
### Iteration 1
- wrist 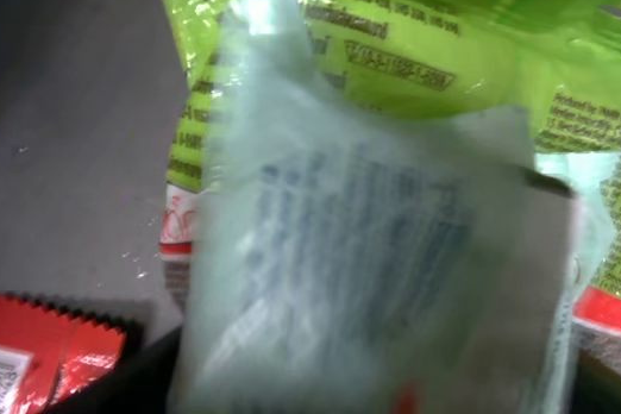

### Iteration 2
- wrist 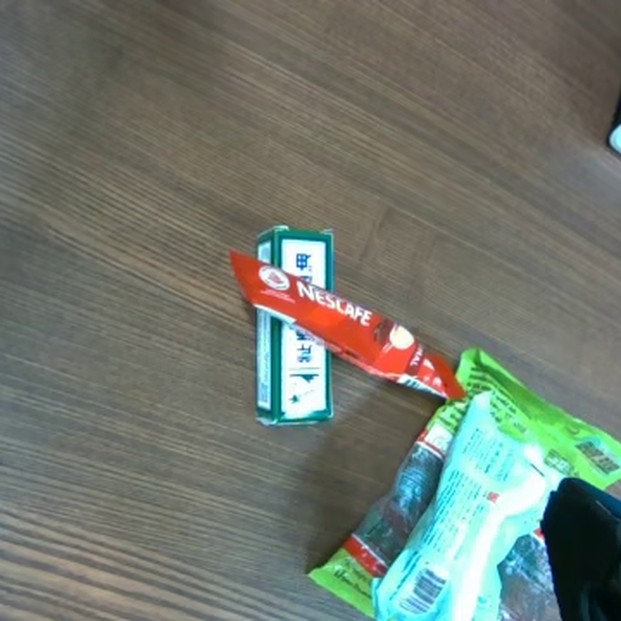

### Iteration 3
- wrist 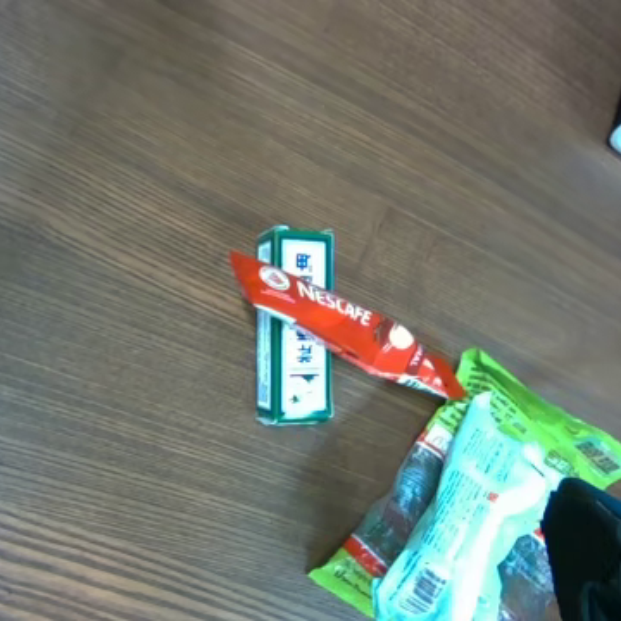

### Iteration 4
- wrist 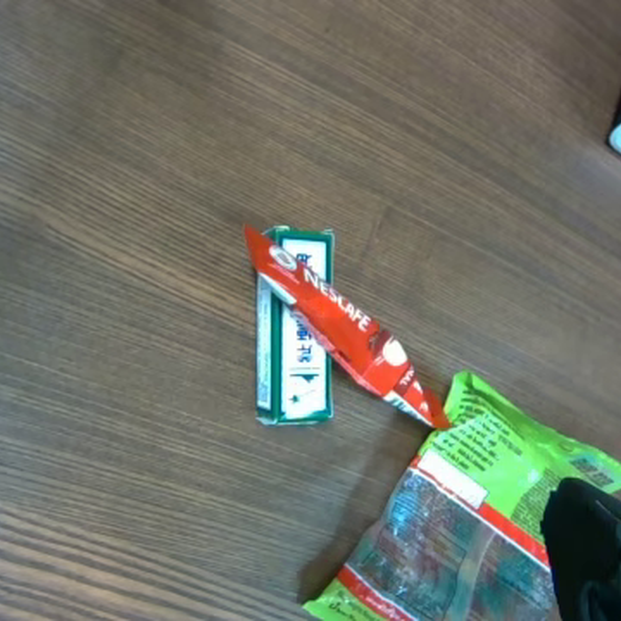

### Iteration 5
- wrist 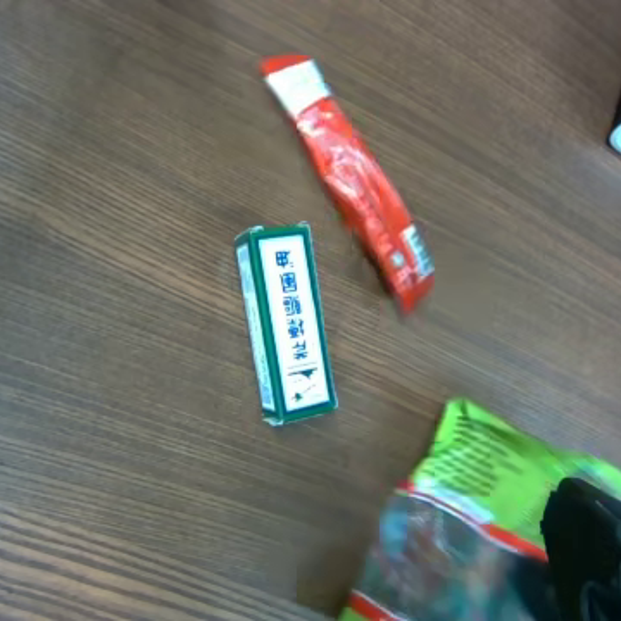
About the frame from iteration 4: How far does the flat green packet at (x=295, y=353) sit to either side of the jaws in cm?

Estimate: 1.2 centimeters right.

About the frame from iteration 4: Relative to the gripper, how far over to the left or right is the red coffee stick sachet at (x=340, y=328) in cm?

Approximately 3.5 centimeters right.

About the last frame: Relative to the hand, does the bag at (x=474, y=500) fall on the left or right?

Right, that's it.

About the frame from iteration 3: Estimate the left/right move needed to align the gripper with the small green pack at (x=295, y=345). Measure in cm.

1.2 centimeters right or so.

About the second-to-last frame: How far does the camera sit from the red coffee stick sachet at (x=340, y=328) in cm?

The camera is 27.8 centimeters from the red coffee stick sachet at (x=340, y=328).

